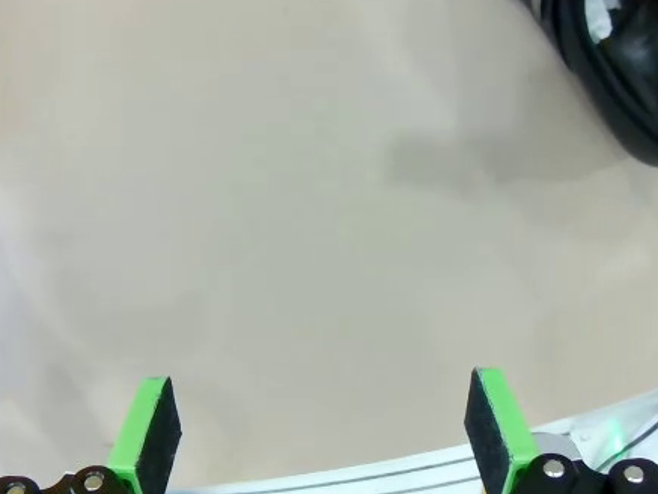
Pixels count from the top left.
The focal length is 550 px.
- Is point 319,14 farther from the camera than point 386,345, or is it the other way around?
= point 386,345
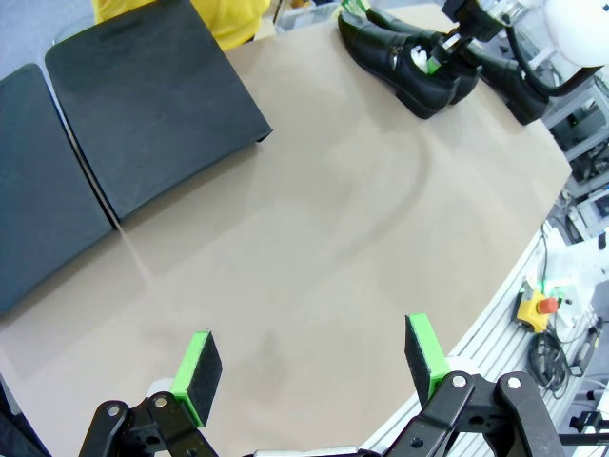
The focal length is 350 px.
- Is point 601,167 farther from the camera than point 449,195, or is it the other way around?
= point 601,167
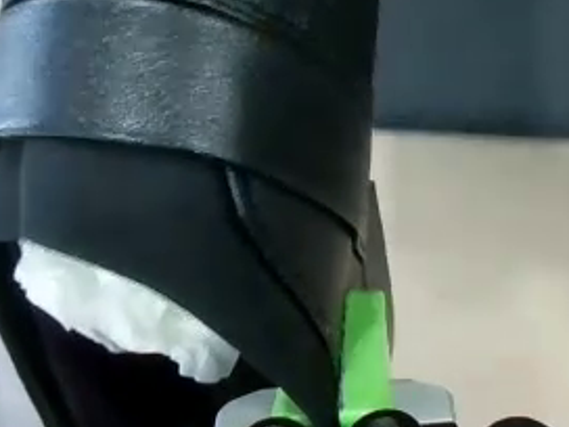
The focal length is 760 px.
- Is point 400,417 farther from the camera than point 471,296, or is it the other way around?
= point 471,296
